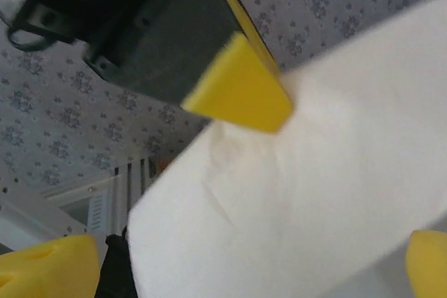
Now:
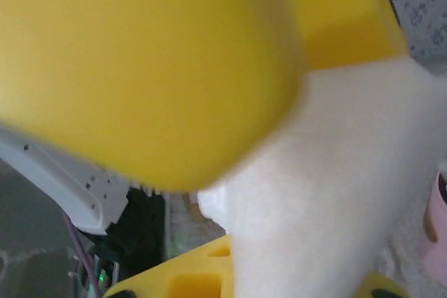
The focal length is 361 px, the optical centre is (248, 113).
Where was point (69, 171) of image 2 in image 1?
[50, 228]
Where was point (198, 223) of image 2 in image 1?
hidden
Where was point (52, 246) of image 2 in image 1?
out of view
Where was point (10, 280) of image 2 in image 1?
out of view
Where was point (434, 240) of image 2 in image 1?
hidden
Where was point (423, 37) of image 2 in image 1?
hidden
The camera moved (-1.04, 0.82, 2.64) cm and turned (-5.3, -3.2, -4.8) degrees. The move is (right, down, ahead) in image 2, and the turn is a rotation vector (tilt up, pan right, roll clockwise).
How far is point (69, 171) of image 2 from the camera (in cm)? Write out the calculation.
In image 1: (50, 228)
Lens distortion: small
With the camera's turn undone = (50, 228) rotated by (5.3, 3.2, 4.8) degrees = (72, 174)
Disparity in x = 72 - 69 = 3 px, too small to triangulate
Depth by eye ~ 42.1 cm
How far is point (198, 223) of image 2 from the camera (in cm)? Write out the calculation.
In image 1: hidden, so can't triangulate
Depth by eye ~ 58.9 cm
